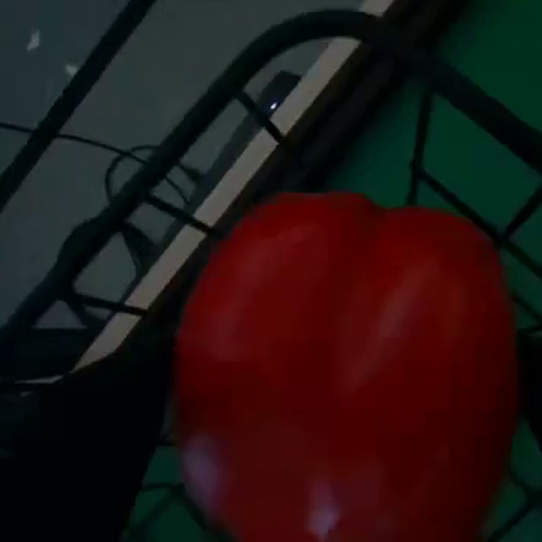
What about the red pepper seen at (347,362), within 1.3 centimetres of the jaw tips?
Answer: Nope.
